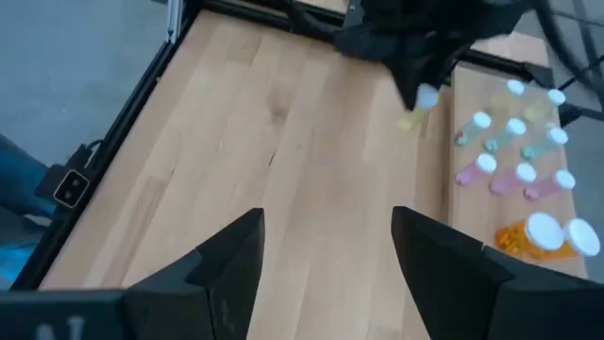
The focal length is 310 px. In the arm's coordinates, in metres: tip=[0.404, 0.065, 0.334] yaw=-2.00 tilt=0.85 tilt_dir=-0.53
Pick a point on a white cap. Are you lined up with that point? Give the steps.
White cap: at (581, 237)
Going straight down, the gripper lands at: (283, 298)
Offset right in the picture ≈ 0.360 m
Offset up in the picture ≈ 0.061 m
Picture right, in the arm's axes = (cos(yaw), sin(yaw)) = (cos(-2.00), sin(-2.00)) = (-0.416, -0.909)
Picture up, in the arm's axes = (-sin(yaw), cos(yaw)) = (0.909, -0.416)
Move = offset right * picture right + offset up * picture up = 0.360 * (-0.416, -0.909) + 0.061 * (0.909, -0.416) = (-0.094, -0.353) m
Target = tip + move = (0.404, 0.065) + (-0.094, -0.353) = (0.310, -0.288) m
Length of the move = sqrt((-0.094)^2 + (-0.353)^2) = 0.365 m
Lined up (within 0.02 m)? 0.365 >= 0.02, so no
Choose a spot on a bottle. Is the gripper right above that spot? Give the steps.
Bottle: at (478, 123)
Going straight down, the gripper lands at: (283, 298)
Offset right in the picture ≈ 0.273 m
Offset up in the picture ≈ 0.227 m
Picture right, in the arm's axes = (cos(yaw), sin(yaw)) = (cos(-2.00), sin(-2.00)) = (-0.416, -0.909)
Picture up, in the arm's axes = (-sin(yaw), cos(yaw)) = (0.909, -0.416)
Move = offset right * picture right + offset up * picture up = 0.273 * (-0.416, -0.909) + 0.227 * (0.909, -0.416) = (0.093, -0.343) m
Target = tip + move = (0.404, 0.065) + (0.093, -0.343) = (0.497, -0.278) m
Length of the move = sqrt(0.093^2 + (-0.343)^2) = 0.355 m
Lined up (within 0.02 m)? 0.355 >= 0.02, so no
